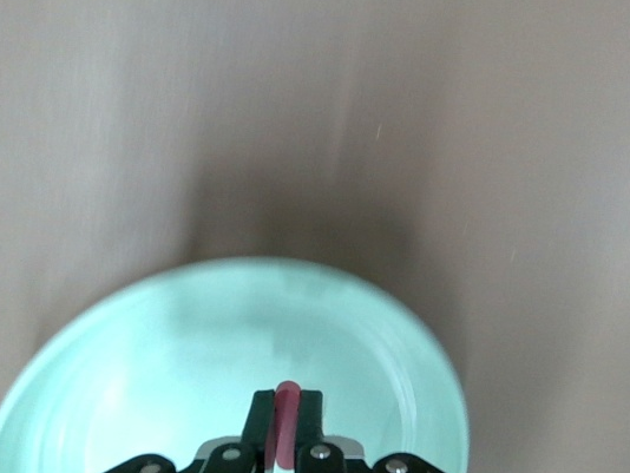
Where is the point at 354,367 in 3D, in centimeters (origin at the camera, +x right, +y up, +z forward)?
(1.8, -5.8, 20.3)

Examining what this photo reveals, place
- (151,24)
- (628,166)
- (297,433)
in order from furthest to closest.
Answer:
1. (628,166)
2. (151,24)
3. (297,433)

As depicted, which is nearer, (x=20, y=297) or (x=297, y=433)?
(x=297, y=433)

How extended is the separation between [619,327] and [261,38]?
22.9 centimetres

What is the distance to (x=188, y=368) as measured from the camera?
19.0 cm

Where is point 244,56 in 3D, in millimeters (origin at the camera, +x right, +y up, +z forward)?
(-27, 70, 179)

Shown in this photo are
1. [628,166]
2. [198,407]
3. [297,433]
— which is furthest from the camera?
[628,166]

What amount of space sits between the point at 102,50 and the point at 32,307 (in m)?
0.10

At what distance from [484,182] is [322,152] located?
7.7 centimetres

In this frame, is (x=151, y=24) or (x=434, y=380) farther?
(x=434, y=380)

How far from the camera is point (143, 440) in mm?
192

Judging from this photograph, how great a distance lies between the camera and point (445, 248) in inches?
8.28

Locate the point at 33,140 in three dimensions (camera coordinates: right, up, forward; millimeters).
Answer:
(-105, 36, 170)

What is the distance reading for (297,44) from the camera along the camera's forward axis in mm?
183

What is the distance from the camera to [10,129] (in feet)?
0.55

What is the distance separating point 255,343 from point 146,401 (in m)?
0.05

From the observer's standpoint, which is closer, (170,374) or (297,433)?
(297,433)

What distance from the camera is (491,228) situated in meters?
0.21

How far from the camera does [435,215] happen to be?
207 mm

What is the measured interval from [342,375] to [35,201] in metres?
0.14

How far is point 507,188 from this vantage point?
21.1cm

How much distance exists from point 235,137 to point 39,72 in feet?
0.24

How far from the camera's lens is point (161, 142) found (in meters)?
0.18
